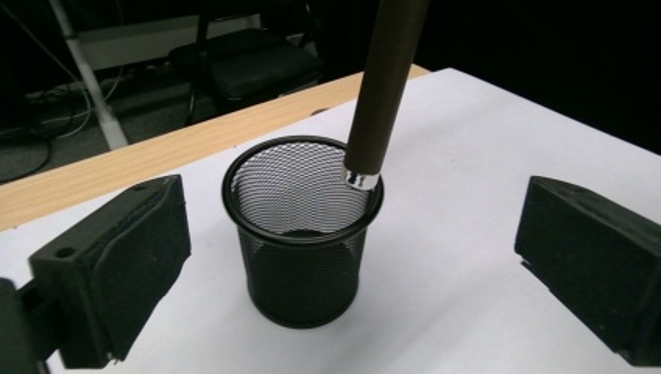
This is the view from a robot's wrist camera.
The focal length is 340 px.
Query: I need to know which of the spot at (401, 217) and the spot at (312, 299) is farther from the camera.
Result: Farther: the spot at (401, 217)
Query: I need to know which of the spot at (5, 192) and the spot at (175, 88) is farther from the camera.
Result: Farther: the spot at (175, 88)
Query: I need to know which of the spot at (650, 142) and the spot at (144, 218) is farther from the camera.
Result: Farther: the spot at (650, 142)
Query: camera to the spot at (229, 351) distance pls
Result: I'd estimate 215 mm.
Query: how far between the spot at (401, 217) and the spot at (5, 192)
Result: 389 mm
